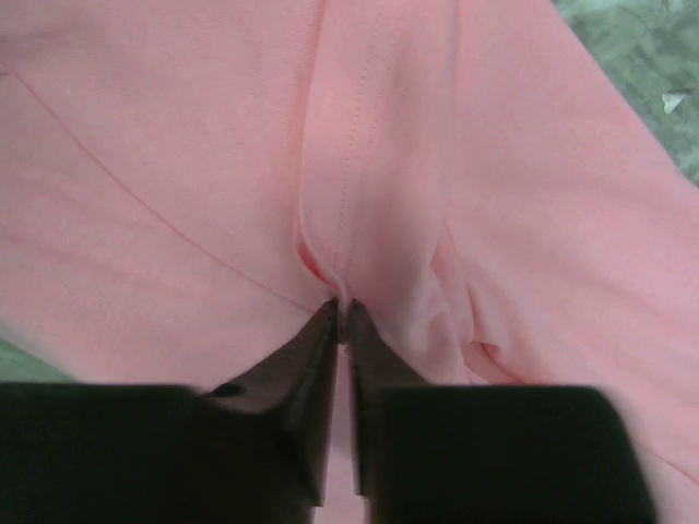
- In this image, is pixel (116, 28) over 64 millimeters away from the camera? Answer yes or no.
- Yes
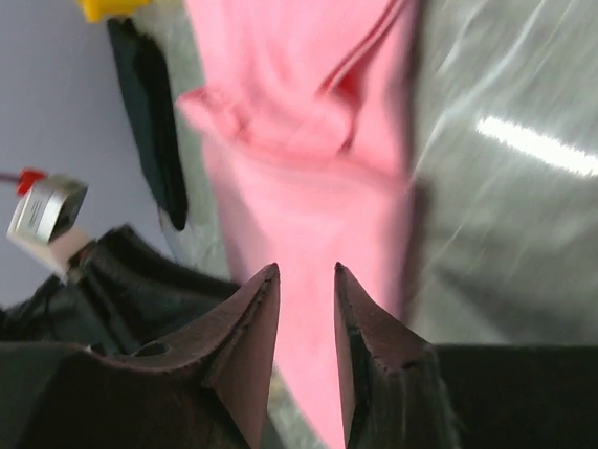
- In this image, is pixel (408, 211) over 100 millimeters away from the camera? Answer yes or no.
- Yes
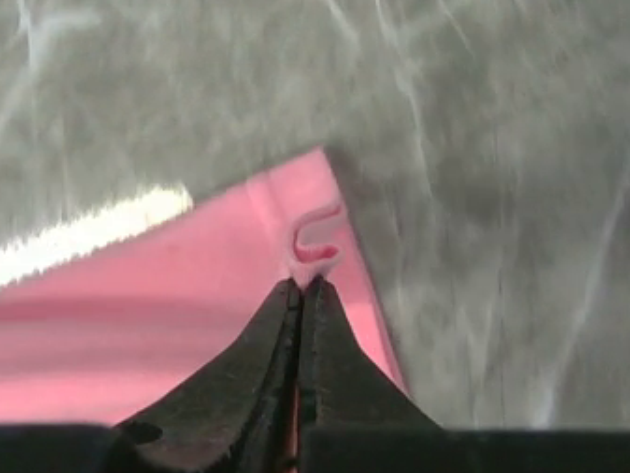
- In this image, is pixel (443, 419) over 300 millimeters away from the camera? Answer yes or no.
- No
